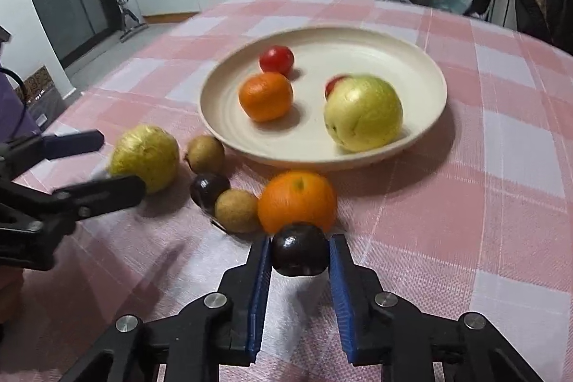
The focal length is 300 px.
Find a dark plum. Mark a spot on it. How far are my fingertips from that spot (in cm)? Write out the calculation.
Where the fingertips would meet: pixel (300, 255), depth ≈ 12.9 cm
Dark plum: pixel (300, 249), depth ≈ 11.2 cm
Forward = object depth − fingertip depth = 11.2 − 12.9 = -1.7 cm
Right of the fingertips ≈ 0.0 cm
Down from the fingertips ≈ -0.7 cm
Total distance = √(forward² + right² + down²) = √((-1.7)² + 0.0² + (-0.7)²) = 1.8 cm
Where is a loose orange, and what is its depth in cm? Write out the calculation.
Location: (297, 201)
Edges: (256, 202), (337, 200)
Size in the image = √((337 − 256)² + (202 − 200)²) = 81 px
Physical size ≈ 4.0 cm
Depth = focal length × physical size ÷ size in the image = 300 × 4.0 ÷ 81 = 14.8 cm
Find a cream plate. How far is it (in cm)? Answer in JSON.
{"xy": [424, 67], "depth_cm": 22.1}
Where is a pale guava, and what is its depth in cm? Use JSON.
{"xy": [364, 112], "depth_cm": 15.8}
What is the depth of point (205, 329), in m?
0.065
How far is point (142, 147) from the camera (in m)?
0.161
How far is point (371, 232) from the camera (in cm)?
15.5
